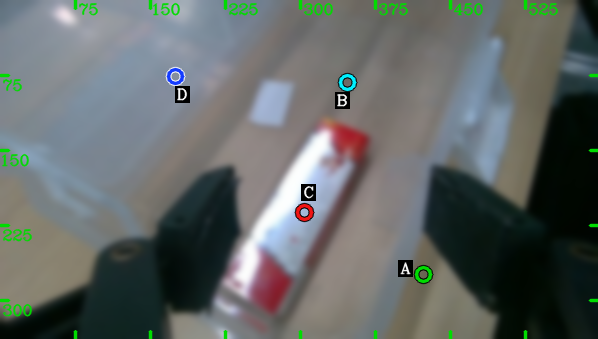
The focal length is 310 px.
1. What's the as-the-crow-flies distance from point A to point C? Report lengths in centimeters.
9.4 centimeters
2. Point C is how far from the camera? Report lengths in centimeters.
21.0 centimeters
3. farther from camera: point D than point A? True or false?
true
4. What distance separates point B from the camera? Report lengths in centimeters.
30.0 centimeters
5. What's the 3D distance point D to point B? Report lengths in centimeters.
18.1 centimeters
